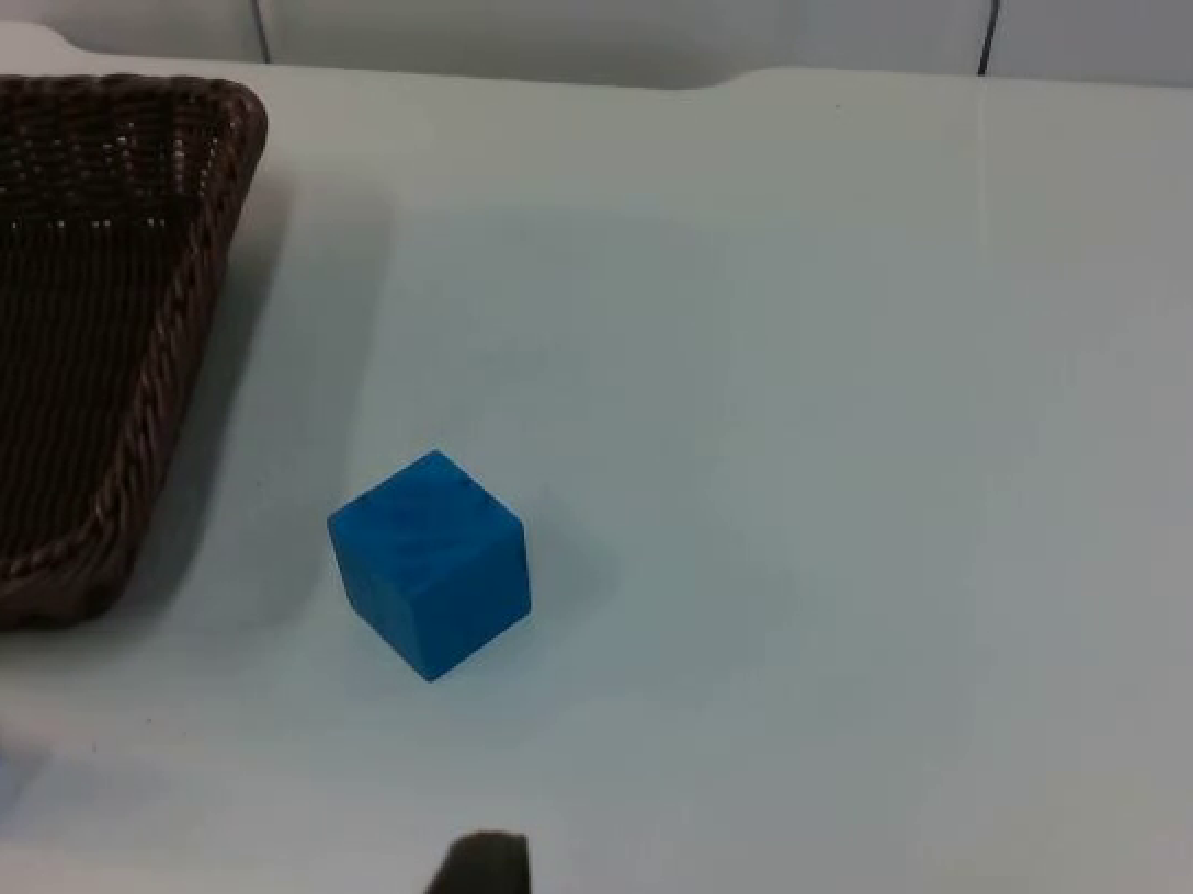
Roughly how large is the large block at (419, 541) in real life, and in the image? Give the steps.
Real size: about 6.7 cm
Edge pixels: (379, 485), (491, 639)
Size in the image = sqrt((491 - 379)^2 + (639 - 485)^2) = 190 px
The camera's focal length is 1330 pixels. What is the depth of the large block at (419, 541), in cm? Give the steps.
Distance = focal length * real size / size in the image = 1330 * 6.7 / 190 = 46.9 cm
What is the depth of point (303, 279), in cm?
61.2
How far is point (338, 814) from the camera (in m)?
0.435
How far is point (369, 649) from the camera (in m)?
0.477
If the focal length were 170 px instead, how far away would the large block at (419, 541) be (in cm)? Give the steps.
Distance = focal length * real size / size in the image = 170 * 6.7 / 190 = 6.0 cm
